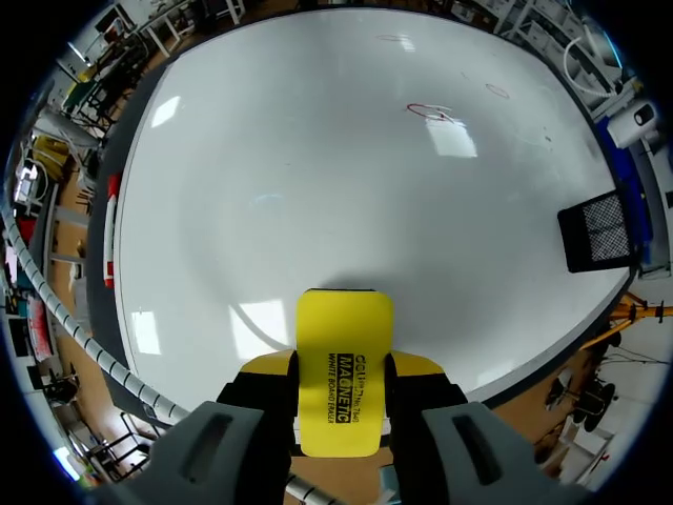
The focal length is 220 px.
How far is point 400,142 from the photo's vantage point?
16.1 cm

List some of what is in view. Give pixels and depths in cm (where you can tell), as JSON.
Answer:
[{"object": "holder", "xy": [599, 233]}, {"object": "eraser", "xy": [344, 380], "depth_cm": 9.4}]

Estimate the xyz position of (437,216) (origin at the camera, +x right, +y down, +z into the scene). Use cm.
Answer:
(7.2, -3.1, 15.4)

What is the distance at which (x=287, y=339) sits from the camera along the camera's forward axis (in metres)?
0.145

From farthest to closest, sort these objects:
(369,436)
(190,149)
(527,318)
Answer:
(190,149) > (527,318) > (369,436)

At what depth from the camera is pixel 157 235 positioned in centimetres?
15.5

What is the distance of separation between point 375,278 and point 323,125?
132mm

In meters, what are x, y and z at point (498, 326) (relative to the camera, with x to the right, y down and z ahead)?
(0.130, 0.057, 0.144)

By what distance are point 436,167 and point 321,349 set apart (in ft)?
0.517

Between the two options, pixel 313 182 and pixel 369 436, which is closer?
pixel 369 436

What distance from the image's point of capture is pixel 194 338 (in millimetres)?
145

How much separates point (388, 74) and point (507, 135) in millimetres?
145

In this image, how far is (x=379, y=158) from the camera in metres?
0.159

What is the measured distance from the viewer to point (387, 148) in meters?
0.160

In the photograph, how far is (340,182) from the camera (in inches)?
6.19

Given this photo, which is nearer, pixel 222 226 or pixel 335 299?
pixel 335 299

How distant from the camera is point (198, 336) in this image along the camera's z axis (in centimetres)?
14.5

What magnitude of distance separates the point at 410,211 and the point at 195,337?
198 millimetres
